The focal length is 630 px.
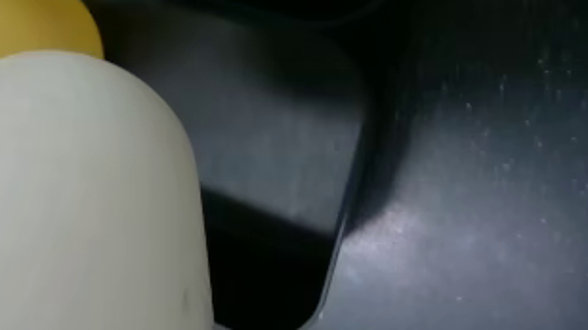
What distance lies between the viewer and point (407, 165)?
0.620 feet

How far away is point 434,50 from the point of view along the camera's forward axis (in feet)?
0.581

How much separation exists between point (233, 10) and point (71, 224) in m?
0.123

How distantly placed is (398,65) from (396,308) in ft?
0.249

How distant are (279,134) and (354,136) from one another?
23 millimetres

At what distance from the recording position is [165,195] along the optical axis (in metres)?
0.106

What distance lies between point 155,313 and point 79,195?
0.83 inches

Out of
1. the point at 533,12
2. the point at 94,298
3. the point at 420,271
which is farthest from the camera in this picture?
the point at 420,271

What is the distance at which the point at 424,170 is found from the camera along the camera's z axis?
188mm

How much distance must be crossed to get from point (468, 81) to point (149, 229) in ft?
0.367

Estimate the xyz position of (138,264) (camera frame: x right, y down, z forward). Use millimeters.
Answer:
(-22, 14, 86)

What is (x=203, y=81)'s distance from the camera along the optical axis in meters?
0.201

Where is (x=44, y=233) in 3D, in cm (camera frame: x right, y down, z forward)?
(-3.3, 0.9, 7.8)

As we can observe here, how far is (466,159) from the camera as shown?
18.3cm

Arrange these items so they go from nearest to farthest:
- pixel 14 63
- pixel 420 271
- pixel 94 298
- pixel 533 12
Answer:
pixel 94 298, pixel 14 63, pixel 533 12, pixel 420 271

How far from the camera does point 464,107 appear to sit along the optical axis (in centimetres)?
17.9

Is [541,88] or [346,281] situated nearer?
[541,88]

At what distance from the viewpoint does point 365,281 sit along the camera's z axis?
0.667ft

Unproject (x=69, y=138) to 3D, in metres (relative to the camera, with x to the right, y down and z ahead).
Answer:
(-0.037, -0.004, 0.099)

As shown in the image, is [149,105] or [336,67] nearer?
[149,105]

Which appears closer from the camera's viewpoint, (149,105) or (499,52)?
(149,105)

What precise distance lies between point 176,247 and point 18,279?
0.102 feet

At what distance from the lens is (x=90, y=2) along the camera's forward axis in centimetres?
20.3
